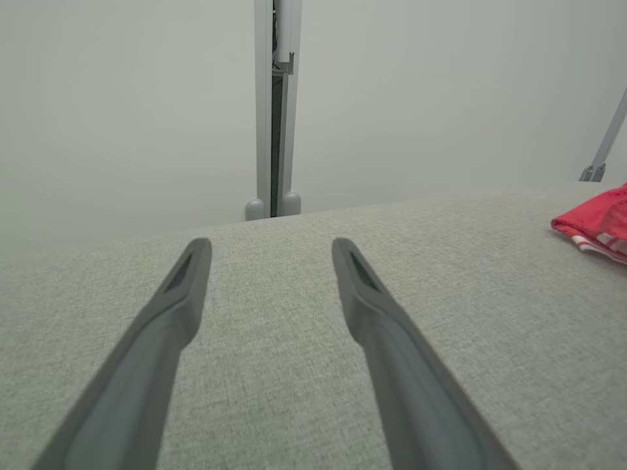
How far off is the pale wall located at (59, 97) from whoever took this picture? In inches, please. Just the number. 16.3
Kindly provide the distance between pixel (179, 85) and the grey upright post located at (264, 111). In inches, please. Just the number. 5.7
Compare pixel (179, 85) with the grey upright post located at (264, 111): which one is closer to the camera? pixel (179, 85)
